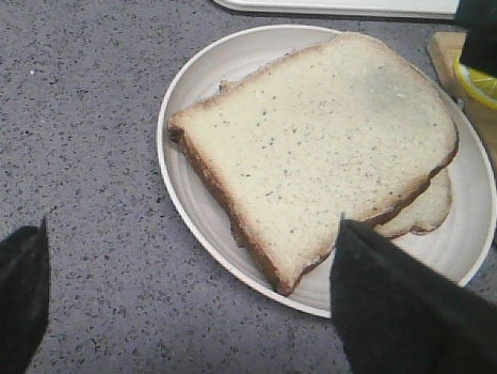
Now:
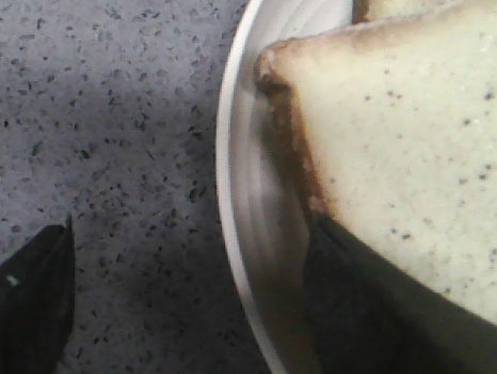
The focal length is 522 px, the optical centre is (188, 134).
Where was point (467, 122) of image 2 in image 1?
[258, 124]
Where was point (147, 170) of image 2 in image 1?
[133, 192]
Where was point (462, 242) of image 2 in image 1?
[269, 171]
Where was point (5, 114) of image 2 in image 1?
[61, 182]
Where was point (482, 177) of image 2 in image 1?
[271, 144]
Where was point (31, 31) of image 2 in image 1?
[66, 145]
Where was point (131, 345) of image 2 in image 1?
[142, 272]
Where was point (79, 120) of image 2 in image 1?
[96, 178]
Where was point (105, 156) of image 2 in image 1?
[111, 191]
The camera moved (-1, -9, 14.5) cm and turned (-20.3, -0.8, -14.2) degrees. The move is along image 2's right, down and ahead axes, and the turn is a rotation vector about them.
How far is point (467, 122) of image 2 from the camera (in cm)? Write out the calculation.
Match in image 1: (258, 124)
Lens distortion: small
Without the rotation = (258, 124) rotated by (20.3, 0.8, 14.2) degrees = (295, -48)
Disparity in x = 295 - 467 = -172 px
Pixels from centre = 295 - 188 = 107 px
Depth = (focal length * move right - pixels from centre * move ahead) / disparity = (522 * (-1) - 107 * 14.5) / (-172) = (-522 - 1551.5) / (-172) = -2073.5 / (-172) = 12.1 cm
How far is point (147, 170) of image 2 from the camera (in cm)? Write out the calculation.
Match in image 1: (133, 192)
Lens distortion: small
Without the rotation = (133, 192) rotated by (20.3, 0.8, 14.2) degrees = (149, -9)
Disparity in y = -9 - 170 = -179 px
Pixels from centre = -9 - 134 = -143 px
Depth = (focal length * move down - pixels from centre * move ahead) / disparity = (522 * (-9) - (-143) * 14.5) / (-179) = (-4698 - (-2073.5)) / (-179) = -2624.5 / (-179) = 14.7 cm
